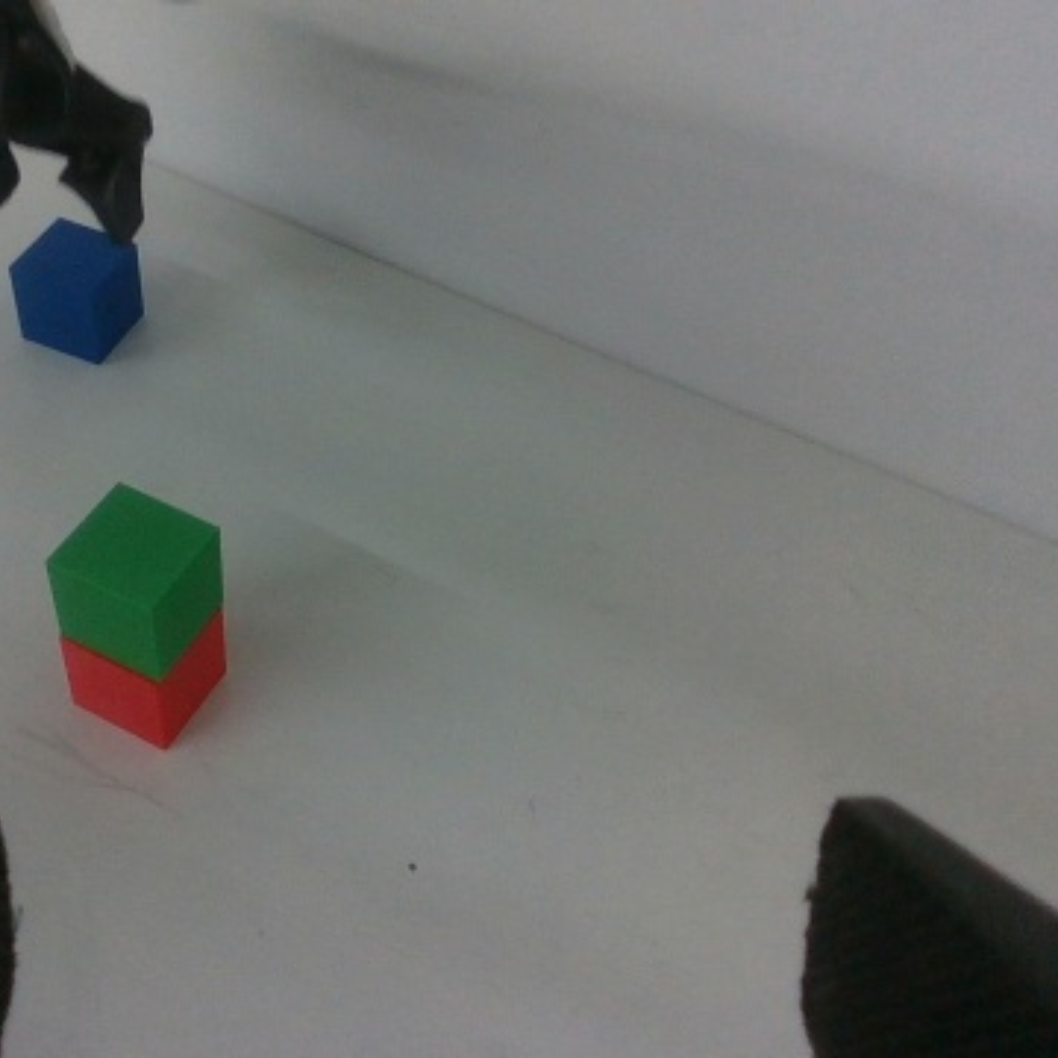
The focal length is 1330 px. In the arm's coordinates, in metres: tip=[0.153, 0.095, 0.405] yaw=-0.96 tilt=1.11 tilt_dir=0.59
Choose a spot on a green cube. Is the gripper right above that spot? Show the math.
Green cube: at (130, 568)
Spot straight below the gripper: below the picture
Error right in the picture ≈ -0.079 m
Error up in the picture ≈ 0.286 m
Picture right, in the arm's axes = (cos(yaw), sin(yaw)) = (cos(-0.96), sin(-0.96)) = (0.574, -0.819)
Picture up, in the arm's axes = (-sin(yaw), cos(yaw)) = (0.819, 0.574)
Move = error right × picture right + error up × picture up = -0.079 × (0.574, -0.819) + 0.286 × (0.819, 0.574) = (0.189, 0.229) m
New position = tip + move = (0.153, 0.095) + (0.189, 0.229) = (0.342, 0.324) m
Distance to move = √(0.189² + 0.229²) = 0.297 m
Lined up (within 0.02 m)? 0.297 ≥ 0.02, so no
